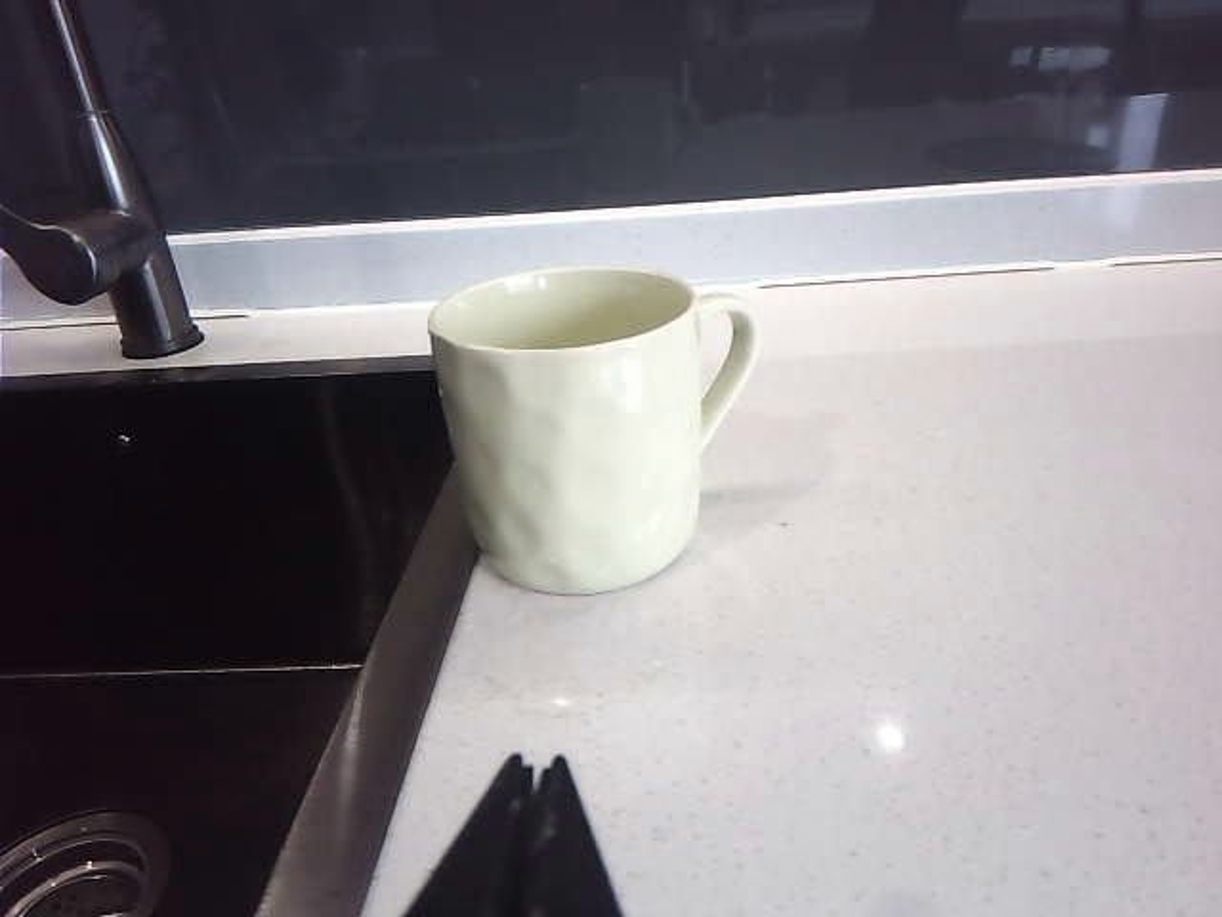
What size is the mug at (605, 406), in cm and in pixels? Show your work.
Real size ≈ 11.8 cm
Edges: (580, 268), (637, 582)
Size in the image = sqrt((637 - 580)^2 + (582 - 268)^2) = 319 px
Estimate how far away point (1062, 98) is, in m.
0.554
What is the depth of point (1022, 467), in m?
0.353
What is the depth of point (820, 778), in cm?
22.1
